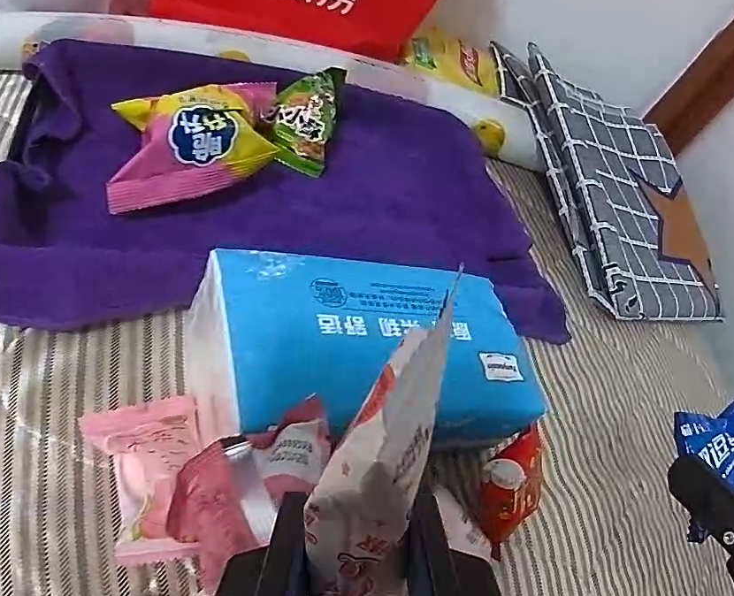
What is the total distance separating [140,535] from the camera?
16.8 cm

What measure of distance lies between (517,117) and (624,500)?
0.369 m

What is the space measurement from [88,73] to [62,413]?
9.70 inches

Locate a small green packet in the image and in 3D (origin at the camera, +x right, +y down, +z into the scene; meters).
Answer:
(302, 123), at (-0.043, -0.120, 0.356)

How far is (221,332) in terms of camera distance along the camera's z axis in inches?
8.09

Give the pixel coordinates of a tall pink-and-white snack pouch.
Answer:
(377, 477)

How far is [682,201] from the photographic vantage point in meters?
0.594

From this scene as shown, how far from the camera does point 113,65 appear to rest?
1.078ft

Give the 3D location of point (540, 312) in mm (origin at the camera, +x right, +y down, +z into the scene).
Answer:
(120, 8, 362)

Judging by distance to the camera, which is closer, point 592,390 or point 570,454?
point 570,454

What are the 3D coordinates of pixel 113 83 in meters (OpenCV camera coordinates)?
(-0.175, -0.156, 0.333)

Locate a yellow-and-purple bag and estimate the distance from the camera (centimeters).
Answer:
[187,149], 26.9 centimeters

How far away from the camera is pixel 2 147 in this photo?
27.7 cm

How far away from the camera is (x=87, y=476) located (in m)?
0.194

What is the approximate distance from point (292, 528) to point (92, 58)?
35.7 centimetres

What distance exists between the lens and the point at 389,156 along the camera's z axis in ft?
1.400

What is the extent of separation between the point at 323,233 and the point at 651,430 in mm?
295

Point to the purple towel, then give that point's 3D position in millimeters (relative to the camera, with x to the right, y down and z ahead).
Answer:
(257, 231), at (-64, -40, 316)

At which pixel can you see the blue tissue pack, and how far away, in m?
(373,343), 0.224 m

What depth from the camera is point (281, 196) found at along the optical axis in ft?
1.128

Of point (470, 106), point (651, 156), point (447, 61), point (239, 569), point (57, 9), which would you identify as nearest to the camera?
point (239, 569)

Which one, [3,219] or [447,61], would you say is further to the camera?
[447,61]
